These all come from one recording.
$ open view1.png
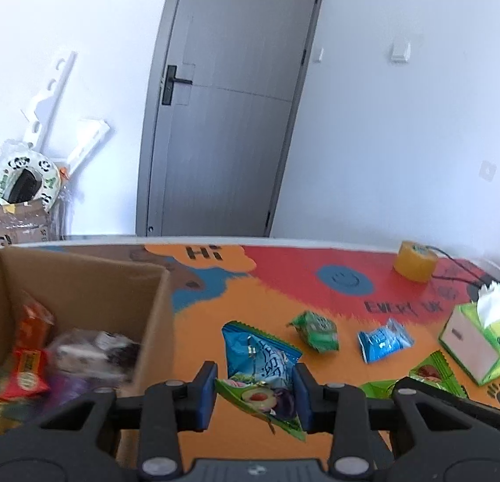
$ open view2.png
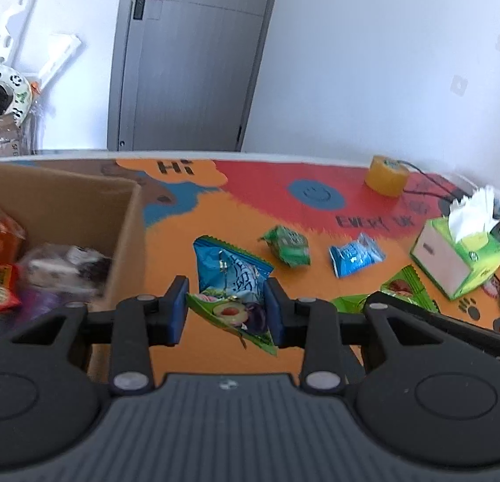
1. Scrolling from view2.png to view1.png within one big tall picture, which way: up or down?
up
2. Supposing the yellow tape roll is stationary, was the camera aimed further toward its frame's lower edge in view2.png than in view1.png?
yes
